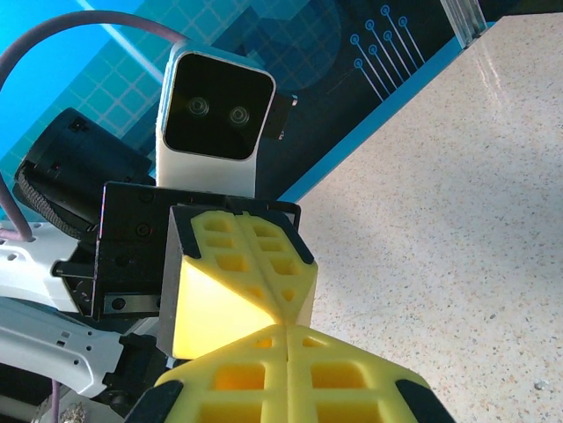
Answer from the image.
depth at point 103,40: 540 mm.
depth reading for point 273,14: 587 mm.
nearest to cam (point 250,158|point 256,51): Point 250,158.
distance camera to point 420,62: 690 mm.
point 316,143 distance to camera: 713 mm.
point 424,128 depth from viewpoint: 552 mm.
direct distance point 250,158–point 256,51: 516 mm.
dist point 103,40 to point 424,128: 531 mm.
